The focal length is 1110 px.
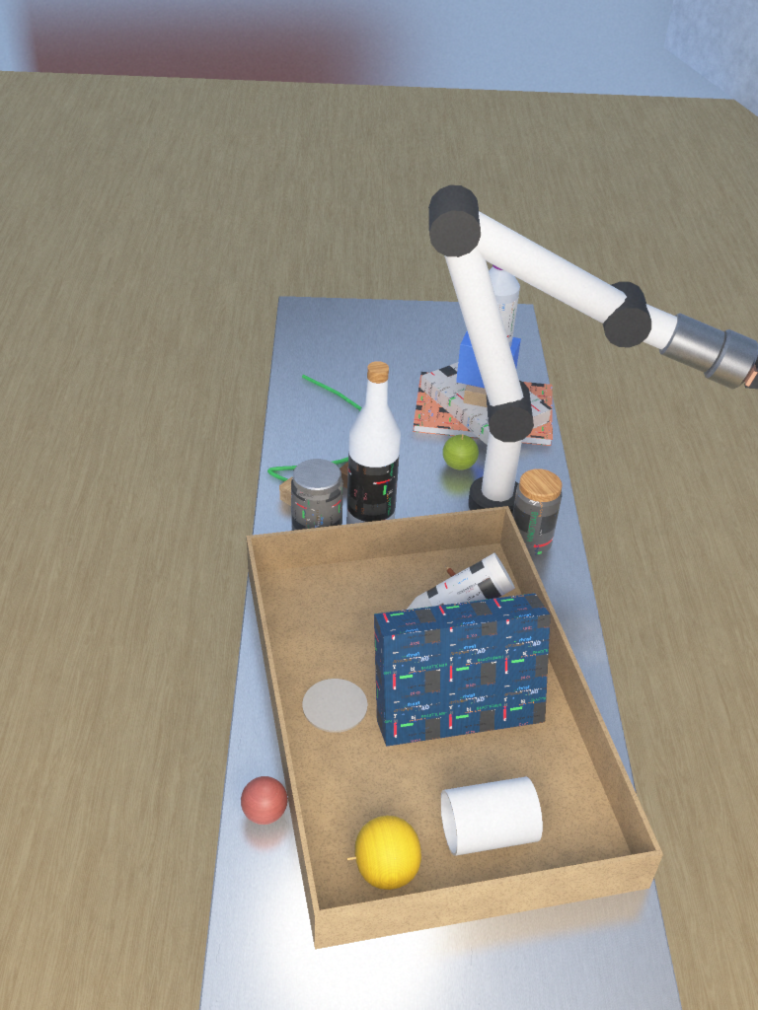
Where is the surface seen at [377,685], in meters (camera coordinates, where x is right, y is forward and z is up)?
(-0.002, 1.431, -0.234)

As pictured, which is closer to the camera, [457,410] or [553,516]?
[553,516]

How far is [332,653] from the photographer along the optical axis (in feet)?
5.091

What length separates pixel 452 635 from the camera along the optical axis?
1.370 meters

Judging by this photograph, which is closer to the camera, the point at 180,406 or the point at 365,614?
the point at 365,614

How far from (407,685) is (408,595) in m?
0.272

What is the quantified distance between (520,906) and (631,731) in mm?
1454

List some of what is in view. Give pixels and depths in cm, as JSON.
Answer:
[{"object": "mug", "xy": [491, 816], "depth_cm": 127.0}, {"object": "coaster", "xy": [335, 705], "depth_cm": 147.9}]

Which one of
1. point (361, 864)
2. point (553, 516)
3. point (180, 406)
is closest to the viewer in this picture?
point (361, 864)

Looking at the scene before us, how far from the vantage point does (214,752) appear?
100.69 inches

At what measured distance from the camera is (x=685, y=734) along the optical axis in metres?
2.652

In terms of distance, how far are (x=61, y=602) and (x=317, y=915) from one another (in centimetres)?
187.2

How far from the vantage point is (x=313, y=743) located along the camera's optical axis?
1437 millimetres

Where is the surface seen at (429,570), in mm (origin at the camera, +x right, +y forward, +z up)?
(77, 1682, -100)

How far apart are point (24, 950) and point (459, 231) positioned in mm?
1656

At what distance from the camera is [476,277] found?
1495 mm

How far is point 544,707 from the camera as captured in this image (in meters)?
1.447

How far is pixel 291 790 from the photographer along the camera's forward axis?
51.41 inches
